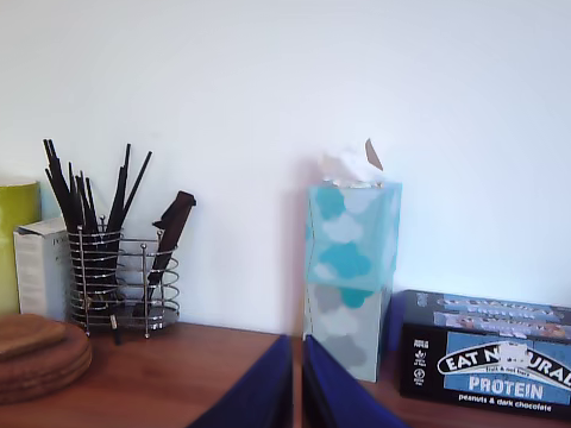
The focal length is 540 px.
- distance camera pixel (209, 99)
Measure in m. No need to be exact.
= 0.78
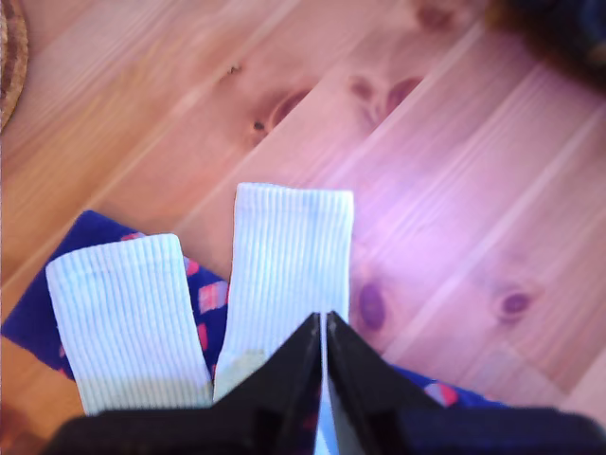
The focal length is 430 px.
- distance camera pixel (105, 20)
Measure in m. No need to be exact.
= 0.28
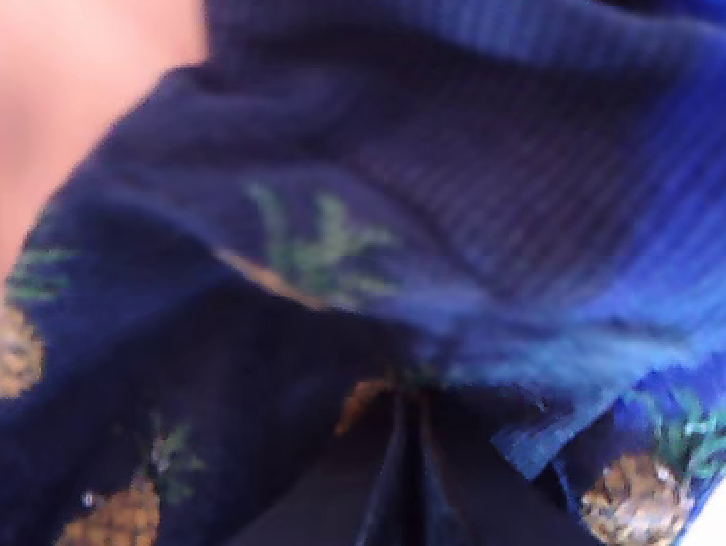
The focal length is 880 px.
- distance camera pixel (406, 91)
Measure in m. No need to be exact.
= 0.11
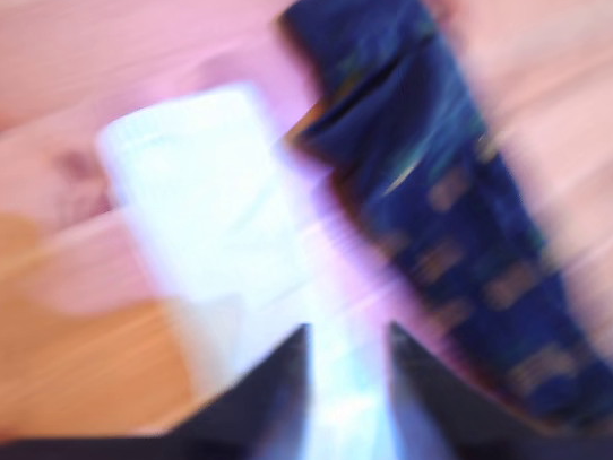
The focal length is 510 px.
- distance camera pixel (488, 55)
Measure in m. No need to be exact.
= 0.28
